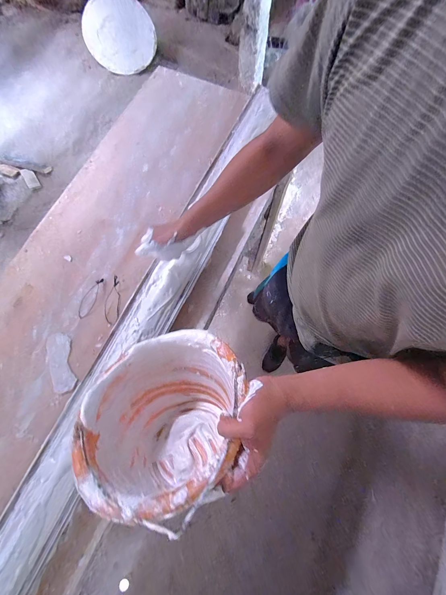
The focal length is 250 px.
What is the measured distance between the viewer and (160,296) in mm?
633

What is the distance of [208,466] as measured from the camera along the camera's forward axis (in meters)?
0.278

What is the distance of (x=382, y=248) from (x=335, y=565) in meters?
1.704

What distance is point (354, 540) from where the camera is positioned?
4.026 ft

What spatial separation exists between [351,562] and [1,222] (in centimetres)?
283.1

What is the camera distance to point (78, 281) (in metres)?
0.712

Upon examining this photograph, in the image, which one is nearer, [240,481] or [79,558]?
[240,481]

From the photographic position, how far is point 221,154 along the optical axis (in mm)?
768

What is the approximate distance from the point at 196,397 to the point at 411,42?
53.9 cm

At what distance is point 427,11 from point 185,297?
573 mm

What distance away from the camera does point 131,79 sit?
213.4 centimetres

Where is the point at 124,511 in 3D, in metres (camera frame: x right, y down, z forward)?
(-0.104, 0.227, 0.262)

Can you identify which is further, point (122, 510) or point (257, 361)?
point (257, 361)

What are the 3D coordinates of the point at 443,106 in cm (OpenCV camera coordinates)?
(14.7, -12.7, 16.4)

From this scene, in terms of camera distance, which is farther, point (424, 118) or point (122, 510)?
point (122, 510)

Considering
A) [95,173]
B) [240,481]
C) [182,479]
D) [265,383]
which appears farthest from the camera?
[95,173]

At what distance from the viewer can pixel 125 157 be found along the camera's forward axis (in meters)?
0.825

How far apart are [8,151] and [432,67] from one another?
2.670 m

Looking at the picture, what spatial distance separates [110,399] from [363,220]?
438mm

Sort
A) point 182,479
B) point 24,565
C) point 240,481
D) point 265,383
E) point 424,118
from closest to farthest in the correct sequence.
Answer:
point 424,118 < point 240,481 < point 265,383 < point 182,479 < point 24,565

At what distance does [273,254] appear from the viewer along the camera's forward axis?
158.5cm

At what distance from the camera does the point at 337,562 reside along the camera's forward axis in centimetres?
121.5

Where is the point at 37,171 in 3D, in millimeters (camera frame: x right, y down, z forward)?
(-1344, -915, 1793)
